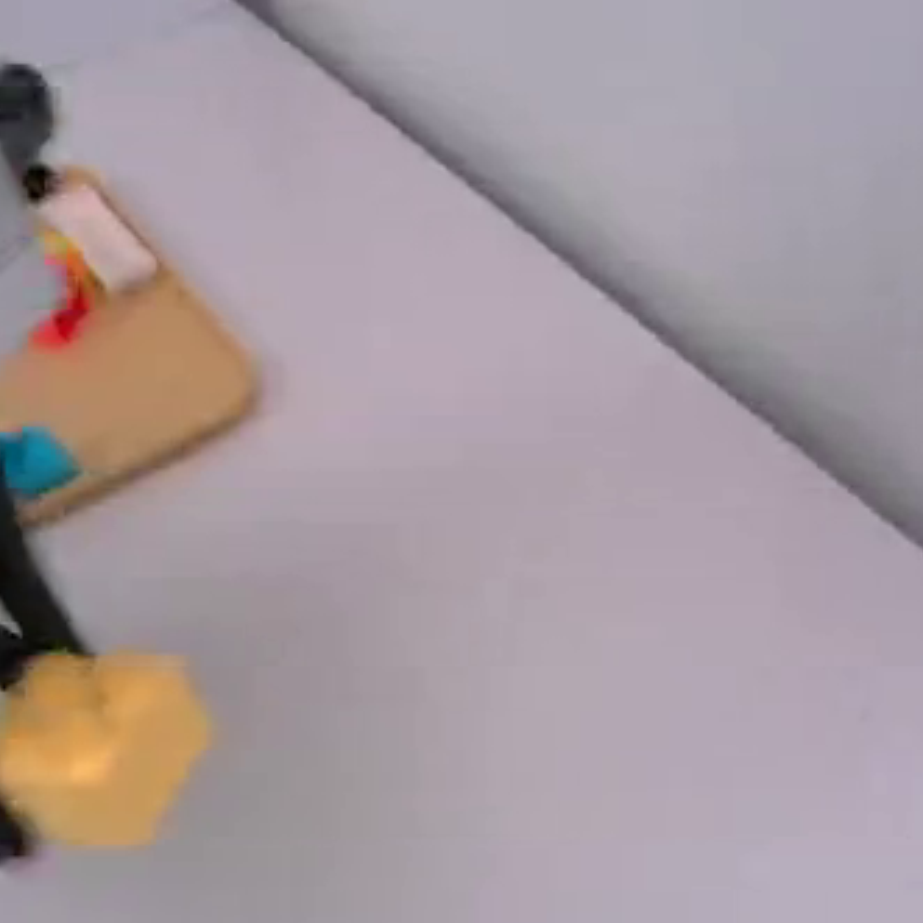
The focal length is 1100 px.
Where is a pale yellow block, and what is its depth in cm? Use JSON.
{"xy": [98, 737], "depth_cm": 19.7}
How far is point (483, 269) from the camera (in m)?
0.594
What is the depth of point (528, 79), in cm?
58.4
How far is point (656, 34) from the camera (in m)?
0.485
